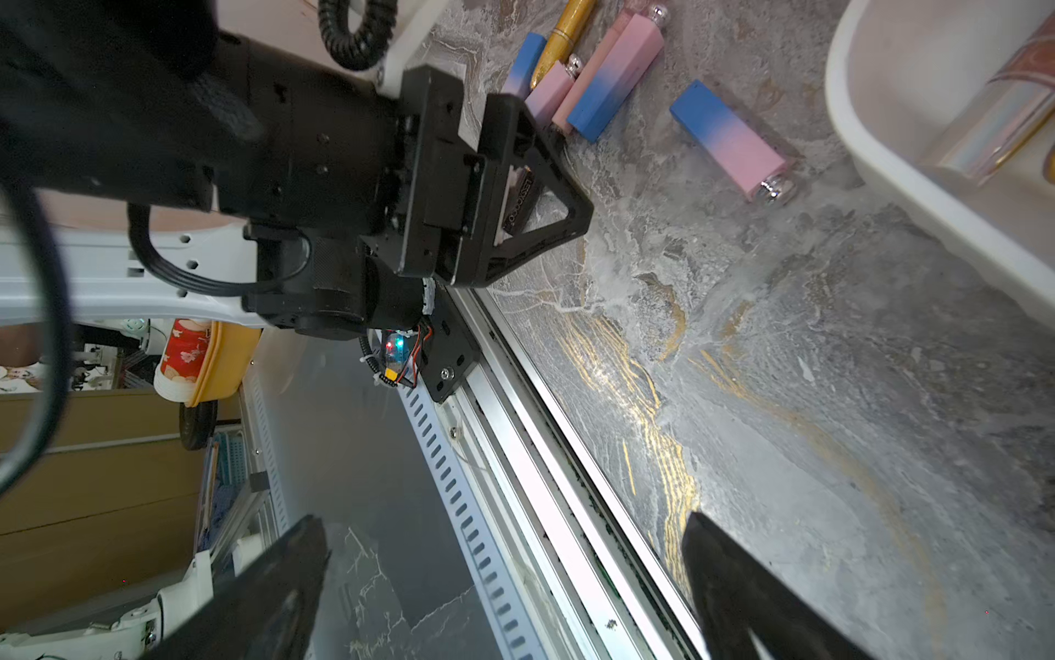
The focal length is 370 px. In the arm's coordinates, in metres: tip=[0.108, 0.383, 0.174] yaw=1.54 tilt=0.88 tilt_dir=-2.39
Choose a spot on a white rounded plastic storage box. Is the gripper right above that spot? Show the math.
White rounded plastic storage box: at (917, 53)
Where the gripper would land: (687, 447)
Error right in the image ≈ 0.105 m
Error up in the image ≈ 0.172 m
Image right, in the arm's axes = (cos(yaw), sin(yaw)) = (cos(1.54), sin(1.54)) = (0.031, 1.000)
Image up, in the arm's axes = (-sin(yaw), cos(yaw)) = (-1.000, 0.031)
Move = error right × image right + error up × image up = 0.105 × (0.031, 1.000) + 0.172 × (-1.000, 0.031) = (-0.169, 0.110) m
New position = tip + move = (0.108, 0.383) + (-0.169, 0.110) = (-0.061, 0.493) m
Distance to move = √((-0.169)² + 0.110²) = 0.202 m
Lined up (within 0.02 m)? 0.202 ≥ 0.02, so no
